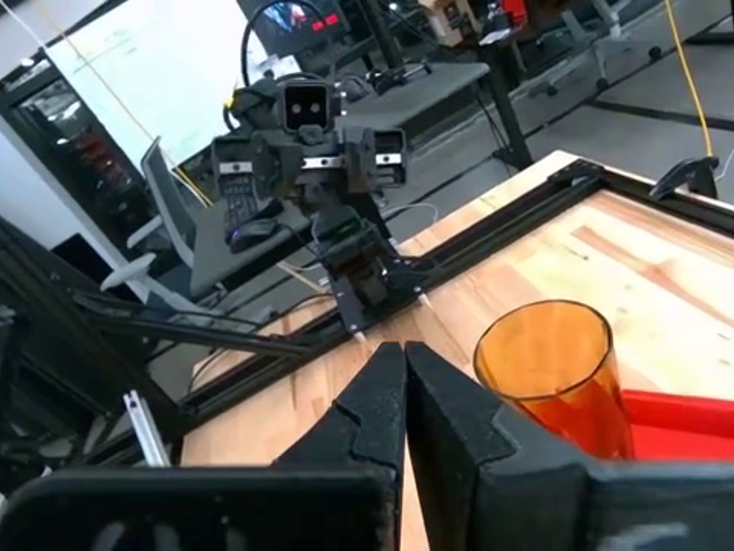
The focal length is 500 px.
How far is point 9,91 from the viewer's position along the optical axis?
121.09 inches

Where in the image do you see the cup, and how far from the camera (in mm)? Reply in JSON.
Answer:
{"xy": [552, 375], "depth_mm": 372}

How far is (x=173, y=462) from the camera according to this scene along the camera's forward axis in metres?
0.707

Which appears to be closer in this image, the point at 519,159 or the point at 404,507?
the point at 404,507

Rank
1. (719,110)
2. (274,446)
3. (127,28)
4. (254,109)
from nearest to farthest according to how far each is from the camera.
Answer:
(254,109) < (274,446) < (719,110) < (127,28)

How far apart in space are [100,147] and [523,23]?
2.744 m

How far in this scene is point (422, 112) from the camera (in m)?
1.044

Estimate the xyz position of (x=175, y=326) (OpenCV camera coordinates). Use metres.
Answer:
(-0.270, 0.072, 0.689)

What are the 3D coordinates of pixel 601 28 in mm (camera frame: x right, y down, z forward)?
(1614, -1700, 3418)

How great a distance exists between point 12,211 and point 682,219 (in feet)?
11.903

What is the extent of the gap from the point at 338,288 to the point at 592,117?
2.850 metres

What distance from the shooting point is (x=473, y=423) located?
68 mm

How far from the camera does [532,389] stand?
1.216ft

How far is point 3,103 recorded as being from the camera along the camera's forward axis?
308.2cm

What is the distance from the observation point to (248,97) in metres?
0.521

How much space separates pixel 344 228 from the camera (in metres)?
0.681

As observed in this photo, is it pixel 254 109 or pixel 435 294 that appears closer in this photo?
pixel 254 109

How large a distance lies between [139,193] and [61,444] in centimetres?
169.3
